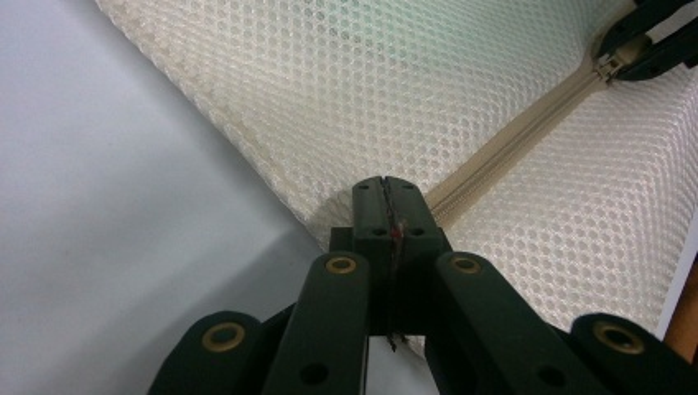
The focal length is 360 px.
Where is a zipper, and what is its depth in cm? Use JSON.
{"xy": [451, 198], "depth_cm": 11.5}
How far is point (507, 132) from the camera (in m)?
0.142
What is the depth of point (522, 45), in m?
0.158
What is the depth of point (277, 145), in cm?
11.6
